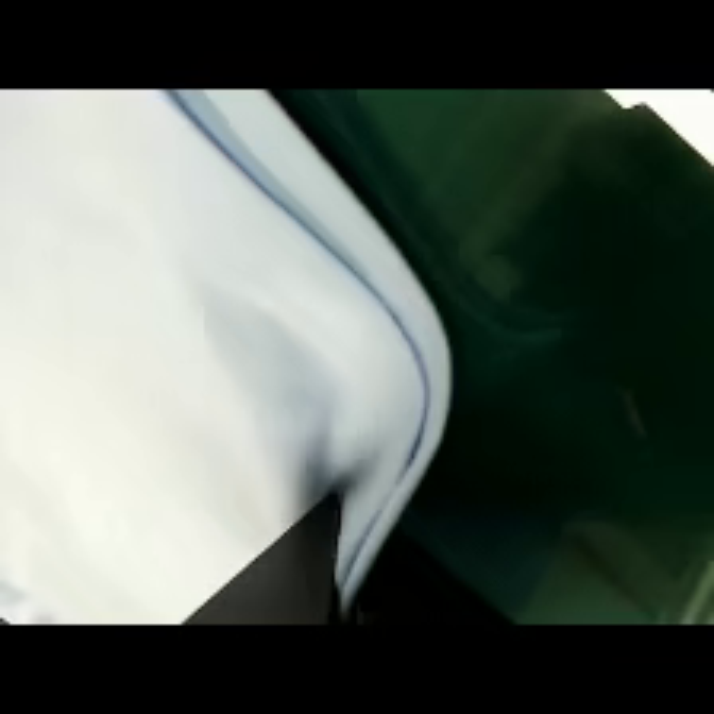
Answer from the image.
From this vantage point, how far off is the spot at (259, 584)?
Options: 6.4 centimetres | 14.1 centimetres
14.1 centimetres

